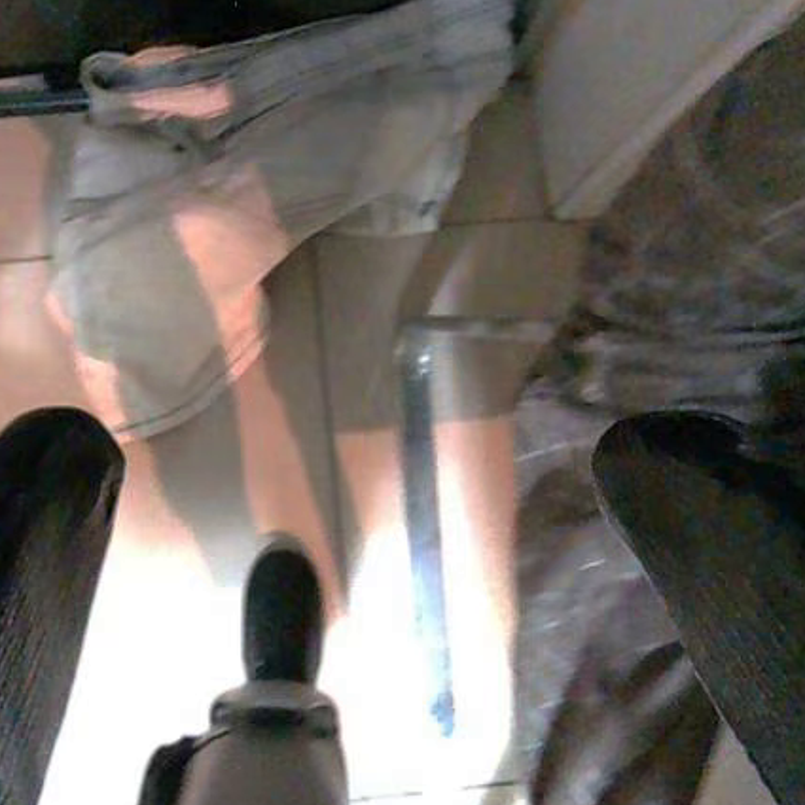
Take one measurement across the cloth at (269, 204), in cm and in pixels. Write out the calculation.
Actual span ≈ 33.2 cm
Opposite edges: (56, 262), (462, 153)
Span in pixels = √((462 - 56)² + (262 - 153)²) = 420 px
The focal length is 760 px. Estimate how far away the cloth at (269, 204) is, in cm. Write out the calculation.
Depth = focal length × actual span / span in pixels = 760 × 33.2 / 420 = 60.1 cm
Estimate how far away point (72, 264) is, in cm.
58.1
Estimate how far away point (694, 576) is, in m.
0.084
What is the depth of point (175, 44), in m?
0.614
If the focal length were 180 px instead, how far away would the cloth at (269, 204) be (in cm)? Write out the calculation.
Depth = focal length × actual span / span in pixels = 180 × 33.2 / 420 = 14.2 cm
